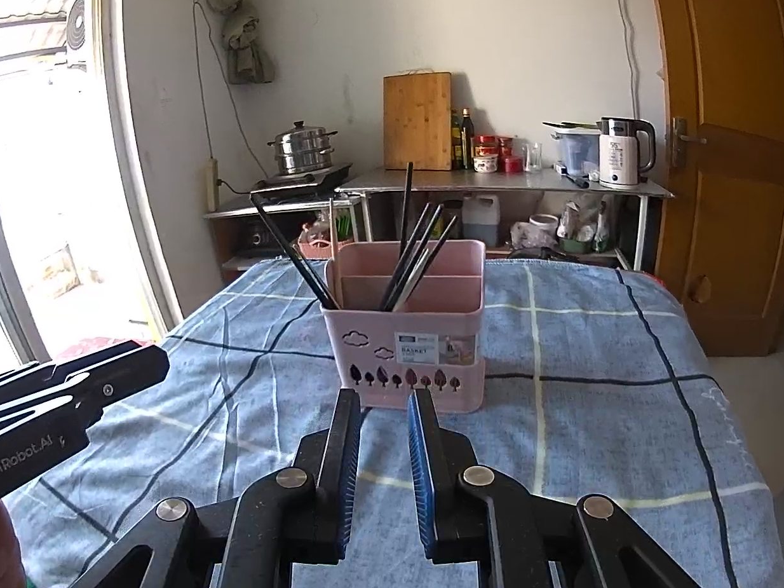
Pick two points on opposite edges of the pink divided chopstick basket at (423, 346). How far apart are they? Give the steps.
Real size ≈ 13.8 cm
Edge pixels: (327, 325), (481, 326)
Size in pixels = √((481 - 327)² + (326 - 325)²) = 154 px
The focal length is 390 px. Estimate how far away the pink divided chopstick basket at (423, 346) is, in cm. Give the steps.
Distance from the camera = focal length × real size / size in pixels = 390 × 13.8 / 154 = 34.9 cm
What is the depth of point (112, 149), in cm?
117.5
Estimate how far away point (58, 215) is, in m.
2.46
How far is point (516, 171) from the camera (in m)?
1.46
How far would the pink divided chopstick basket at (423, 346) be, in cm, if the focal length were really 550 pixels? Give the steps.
Distance from the camera = focal length × real size / size in pixels = 550 × 13.8 / 154 = 49.3 cm
